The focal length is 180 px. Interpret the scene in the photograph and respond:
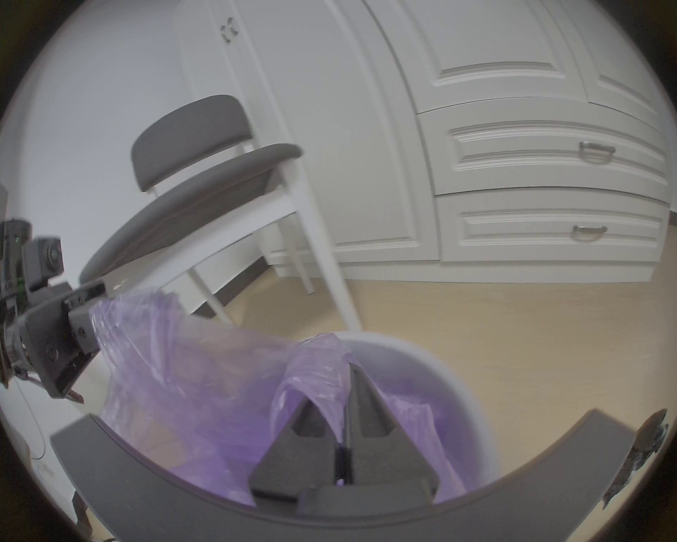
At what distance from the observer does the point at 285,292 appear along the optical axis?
0.798 meters

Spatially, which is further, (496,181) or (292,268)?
(292,268)

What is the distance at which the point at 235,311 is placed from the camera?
0.819 metres

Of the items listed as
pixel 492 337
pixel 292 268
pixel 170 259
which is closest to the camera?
pixel 170 259

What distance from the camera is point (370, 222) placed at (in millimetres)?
506

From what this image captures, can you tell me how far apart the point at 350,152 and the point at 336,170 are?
0.207ft

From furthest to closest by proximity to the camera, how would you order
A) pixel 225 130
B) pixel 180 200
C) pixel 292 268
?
pixel 292 268 → pixel 225 130 → pixel 180 200

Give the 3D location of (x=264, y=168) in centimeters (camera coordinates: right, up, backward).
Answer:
(-8.8, 12.4, -19.4)

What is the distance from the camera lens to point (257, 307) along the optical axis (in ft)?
2.538

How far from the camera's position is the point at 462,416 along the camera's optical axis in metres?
0.085

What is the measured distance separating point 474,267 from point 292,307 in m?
0.615

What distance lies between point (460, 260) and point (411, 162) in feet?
0.917

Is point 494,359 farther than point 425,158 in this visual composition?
No

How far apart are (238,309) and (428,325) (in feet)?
2.693

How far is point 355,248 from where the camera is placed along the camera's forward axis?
0.589 m

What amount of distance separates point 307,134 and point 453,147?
1.199ft

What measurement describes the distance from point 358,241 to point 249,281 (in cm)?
77.3

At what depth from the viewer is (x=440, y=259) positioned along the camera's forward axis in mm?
462

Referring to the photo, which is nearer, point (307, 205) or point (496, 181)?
point (307, 205)

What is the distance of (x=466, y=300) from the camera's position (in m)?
0.418

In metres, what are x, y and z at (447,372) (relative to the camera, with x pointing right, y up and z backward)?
(0.076, -0.070, -0.106)

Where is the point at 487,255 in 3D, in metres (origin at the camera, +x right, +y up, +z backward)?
(0.378, 0.041, -0.381)

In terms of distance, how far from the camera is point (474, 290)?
42.9 cm
